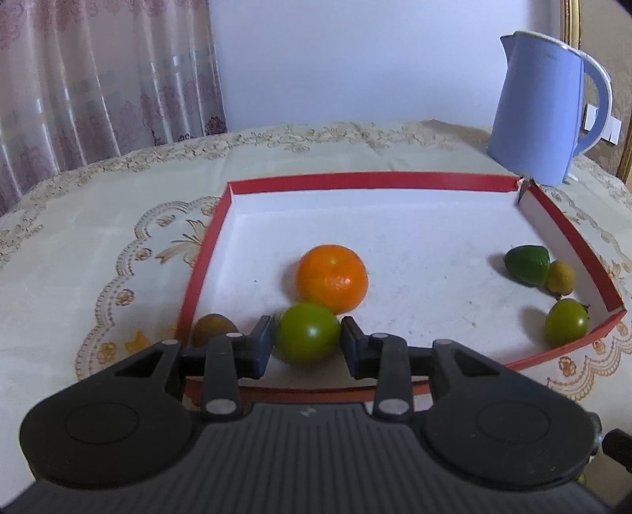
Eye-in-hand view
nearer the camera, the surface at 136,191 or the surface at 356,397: the surface at 356,397
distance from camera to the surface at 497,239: 226mm
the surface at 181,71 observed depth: 856mm
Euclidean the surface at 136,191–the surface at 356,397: 344mm
